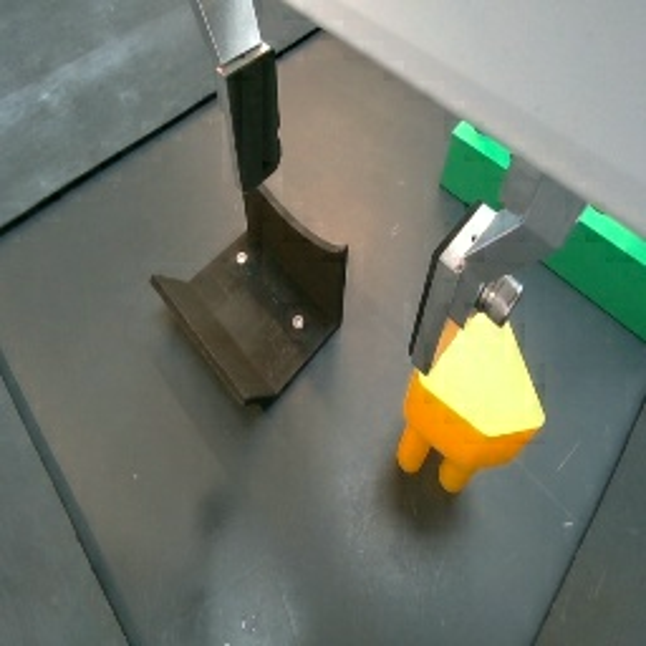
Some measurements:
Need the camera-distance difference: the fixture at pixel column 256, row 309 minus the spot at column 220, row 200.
Close to -68 mm.
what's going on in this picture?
Looking down from a gripper, you can see a yellow and orange piece with stubby pegs by one finger, a black curved holder by the other, and some green behind, all over a dark grey surface.
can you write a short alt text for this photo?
A robot gripper near a yellow and orange object and a black bracket-like holder on a dark surface.
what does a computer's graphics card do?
It handles the work of drawing images and video for the screen.
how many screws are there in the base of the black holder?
There are two screws in it.
